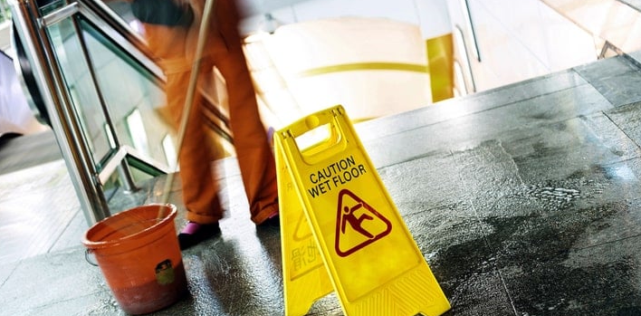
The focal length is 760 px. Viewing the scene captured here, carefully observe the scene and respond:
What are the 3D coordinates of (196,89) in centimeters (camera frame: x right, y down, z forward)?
(-56, -31, 341)

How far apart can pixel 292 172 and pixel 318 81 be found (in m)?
15.0

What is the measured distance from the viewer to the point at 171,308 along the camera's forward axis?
2.97m

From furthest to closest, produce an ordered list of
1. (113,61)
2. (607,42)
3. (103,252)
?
1. (113,61)
2. (607,42)
3. (103,252)

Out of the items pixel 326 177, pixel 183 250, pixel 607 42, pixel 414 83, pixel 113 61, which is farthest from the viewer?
pixel 414 83

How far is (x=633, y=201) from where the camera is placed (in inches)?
109

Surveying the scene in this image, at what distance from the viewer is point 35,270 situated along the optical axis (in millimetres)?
3801

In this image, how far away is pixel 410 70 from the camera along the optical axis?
1600 centimetres

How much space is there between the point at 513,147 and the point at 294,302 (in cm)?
163

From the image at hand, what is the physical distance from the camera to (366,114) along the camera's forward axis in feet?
55.2

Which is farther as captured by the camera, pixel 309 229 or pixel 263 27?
pixel 263 27

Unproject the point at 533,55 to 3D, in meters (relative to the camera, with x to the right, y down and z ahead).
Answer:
(1.95, -0.93, 6.97)

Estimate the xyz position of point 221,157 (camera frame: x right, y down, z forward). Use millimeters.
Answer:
(-767, -7, 5905)

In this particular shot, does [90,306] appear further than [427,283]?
Yes

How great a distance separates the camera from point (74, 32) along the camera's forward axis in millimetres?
4738

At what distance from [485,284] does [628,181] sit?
858 millimetres

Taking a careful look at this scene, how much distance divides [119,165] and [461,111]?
2167 millimetres

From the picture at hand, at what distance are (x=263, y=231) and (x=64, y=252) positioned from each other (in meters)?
1.17

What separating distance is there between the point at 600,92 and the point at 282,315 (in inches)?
92.3

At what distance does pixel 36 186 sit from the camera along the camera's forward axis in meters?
5.47

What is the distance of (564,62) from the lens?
5824 millimetres

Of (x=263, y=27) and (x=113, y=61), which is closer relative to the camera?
(x=113, y=61)

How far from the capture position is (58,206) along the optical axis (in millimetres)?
4835
